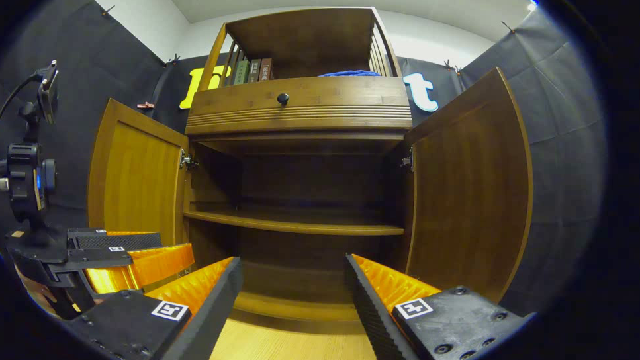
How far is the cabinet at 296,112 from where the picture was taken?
45 cm.
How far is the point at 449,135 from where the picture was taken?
28 cm.
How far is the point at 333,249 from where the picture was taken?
76 cm.
